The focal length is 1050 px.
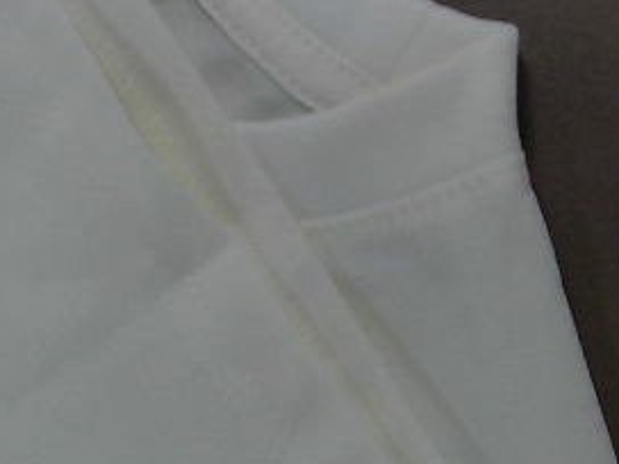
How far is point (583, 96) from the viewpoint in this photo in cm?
18.2

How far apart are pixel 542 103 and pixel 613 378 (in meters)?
0.048

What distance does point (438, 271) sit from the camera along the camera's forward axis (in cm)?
18.6

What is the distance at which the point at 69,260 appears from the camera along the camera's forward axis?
204mm

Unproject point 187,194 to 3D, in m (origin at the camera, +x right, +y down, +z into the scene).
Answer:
(-0.023, -0.007, 0.199)

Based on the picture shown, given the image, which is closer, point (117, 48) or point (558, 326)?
point (558, 326)

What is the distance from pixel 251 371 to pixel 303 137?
0.044m

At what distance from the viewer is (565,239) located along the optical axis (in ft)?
0.598

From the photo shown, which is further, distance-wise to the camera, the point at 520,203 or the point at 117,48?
the point at 117,48

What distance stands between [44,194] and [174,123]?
30mm

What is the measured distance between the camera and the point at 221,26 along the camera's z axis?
0.651 feet

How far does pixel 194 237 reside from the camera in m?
0.198

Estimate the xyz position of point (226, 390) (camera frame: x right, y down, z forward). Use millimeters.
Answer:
(-16, 30, 196)

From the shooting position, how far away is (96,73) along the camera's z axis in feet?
0.670

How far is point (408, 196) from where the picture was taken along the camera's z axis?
188 millimetres

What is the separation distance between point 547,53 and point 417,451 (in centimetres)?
7.3

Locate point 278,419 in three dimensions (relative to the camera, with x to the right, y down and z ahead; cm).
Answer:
(-0.6, 3.4, 19.3)

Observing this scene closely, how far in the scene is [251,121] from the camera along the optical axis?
197 millimetres

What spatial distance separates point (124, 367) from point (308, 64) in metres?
0.067

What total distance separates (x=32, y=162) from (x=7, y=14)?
0.100 feet
